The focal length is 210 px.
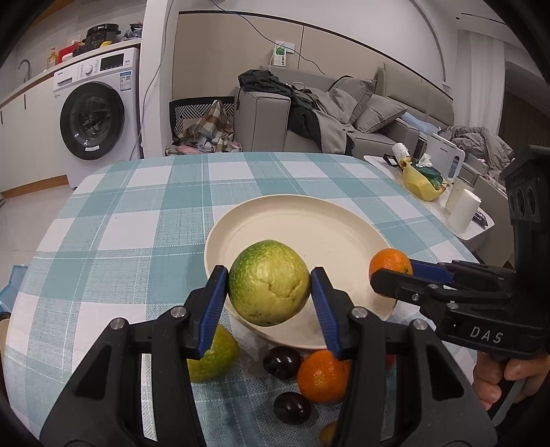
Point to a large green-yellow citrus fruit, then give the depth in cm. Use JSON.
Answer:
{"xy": [268, 282], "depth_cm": 10.8}

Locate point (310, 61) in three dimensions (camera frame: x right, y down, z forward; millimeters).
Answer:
(430, -1887, 1946)

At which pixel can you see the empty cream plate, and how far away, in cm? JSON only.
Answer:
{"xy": [309, 224], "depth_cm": 32.4}

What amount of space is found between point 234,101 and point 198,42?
2.688 ft

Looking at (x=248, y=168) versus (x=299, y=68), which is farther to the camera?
(x=299, y=68)

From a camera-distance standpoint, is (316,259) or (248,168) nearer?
(316,259)

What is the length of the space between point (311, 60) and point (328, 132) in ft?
4.57

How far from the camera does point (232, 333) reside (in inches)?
7.27

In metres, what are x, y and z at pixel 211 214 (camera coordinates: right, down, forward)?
(-0.100, -0.014, 0.327)

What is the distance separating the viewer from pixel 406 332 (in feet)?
0.22

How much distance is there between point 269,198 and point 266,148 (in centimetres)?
113.9

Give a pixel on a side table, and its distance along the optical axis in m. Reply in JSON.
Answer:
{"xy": [440, 209], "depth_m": 0.699}

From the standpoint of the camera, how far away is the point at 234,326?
0.19m

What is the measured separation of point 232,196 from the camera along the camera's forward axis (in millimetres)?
373

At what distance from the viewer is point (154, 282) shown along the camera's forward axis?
0.21 meters

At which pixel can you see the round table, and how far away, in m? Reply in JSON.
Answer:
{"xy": [136, 213], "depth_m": 0.301}

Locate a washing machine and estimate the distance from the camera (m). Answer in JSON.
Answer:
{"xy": [98, 116], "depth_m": 1.026}

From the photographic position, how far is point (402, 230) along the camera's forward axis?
35.9cm

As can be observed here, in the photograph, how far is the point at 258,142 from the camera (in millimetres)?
1321

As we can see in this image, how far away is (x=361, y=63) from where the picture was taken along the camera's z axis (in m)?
1.92

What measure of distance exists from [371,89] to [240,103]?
4.639 feet

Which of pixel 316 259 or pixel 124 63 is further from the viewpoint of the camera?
pixel 124 63
